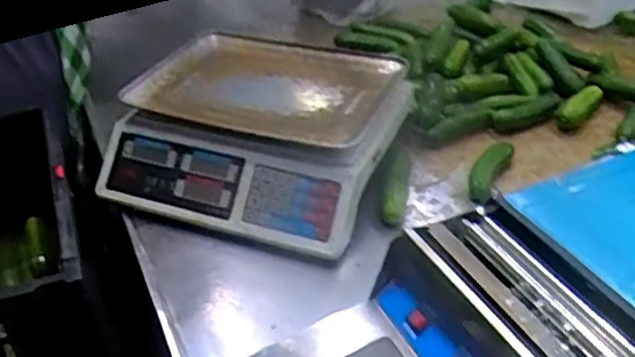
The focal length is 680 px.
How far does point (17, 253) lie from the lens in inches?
39.53

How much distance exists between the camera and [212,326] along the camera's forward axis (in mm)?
722

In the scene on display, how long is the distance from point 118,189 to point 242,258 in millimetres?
227

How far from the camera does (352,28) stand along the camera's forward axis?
1394mm

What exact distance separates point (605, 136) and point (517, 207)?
1.753 feet

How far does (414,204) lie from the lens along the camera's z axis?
90.0cm

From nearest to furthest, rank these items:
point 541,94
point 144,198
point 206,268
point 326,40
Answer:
1. point 206,268
2. point 144,198
3. point 541,94
4. point 326,40

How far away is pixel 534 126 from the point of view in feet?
3.404

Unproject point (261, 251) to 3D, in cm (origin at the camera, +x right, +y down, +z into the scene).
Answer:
(-6.5, 8.6, 79.4)

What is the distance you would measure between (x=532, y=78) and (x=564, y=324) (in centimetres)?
77.7

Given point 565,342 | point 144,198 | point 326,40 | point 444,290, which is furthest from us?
point 326,40

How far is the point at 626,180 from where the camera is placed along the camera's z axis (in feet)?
1.994

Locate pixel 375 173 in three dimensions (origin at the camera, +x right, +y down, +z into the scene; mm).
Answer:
(76, -7, 881)

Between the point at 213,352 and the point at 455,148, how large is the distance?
0.468 metres

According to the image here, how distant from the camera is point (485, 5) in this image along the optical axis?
4.775 ft

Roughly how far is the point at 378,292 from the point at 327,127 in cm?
34.8

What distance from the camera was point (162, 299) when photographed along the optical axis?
2.646 ft

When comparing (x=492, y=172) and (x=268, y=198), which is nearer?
(x=268, y=198)

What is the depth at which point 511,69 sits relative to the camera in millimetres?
1153

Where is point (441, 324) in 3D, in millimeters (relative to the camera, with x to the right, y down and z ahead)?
(95, 112, 517)

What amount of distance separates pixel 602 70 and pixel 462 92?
25.2 centimetres

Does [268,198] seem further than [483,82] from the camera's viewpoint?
No

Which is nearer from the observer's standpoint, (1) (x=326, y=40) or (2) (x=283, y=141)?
(2) (x=283, y=141)
